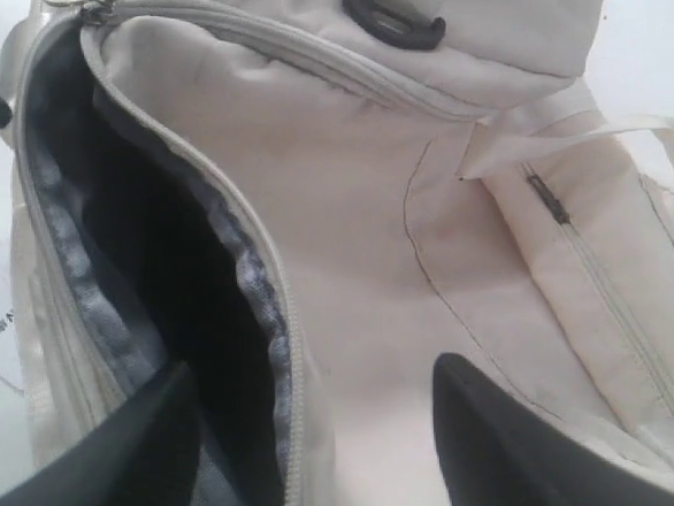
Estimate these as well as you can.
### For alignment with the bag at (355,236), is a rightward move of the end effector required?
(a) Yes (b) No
a

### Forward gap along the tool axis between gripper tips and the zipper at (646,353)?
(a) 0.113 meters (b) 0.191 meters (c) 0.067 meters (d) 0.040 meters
b

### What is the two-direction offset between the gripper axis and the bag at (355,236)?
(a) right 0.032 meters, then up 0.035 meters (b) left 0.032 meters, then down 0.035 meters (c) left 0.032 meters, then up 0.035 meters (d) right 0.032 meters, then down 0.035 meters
d

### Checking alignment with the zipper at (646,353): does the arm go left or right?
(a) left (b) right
b

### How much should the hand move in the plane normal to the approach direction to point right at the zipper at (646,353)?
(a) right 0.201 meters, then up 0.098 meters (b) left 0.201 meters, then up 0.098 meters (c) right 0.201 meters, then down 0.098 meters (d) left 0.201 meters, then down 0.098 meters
c

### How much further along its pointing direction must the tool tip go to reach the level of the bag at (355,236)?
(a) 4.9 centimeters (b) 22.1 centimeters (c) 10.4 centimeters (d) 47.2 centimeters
b

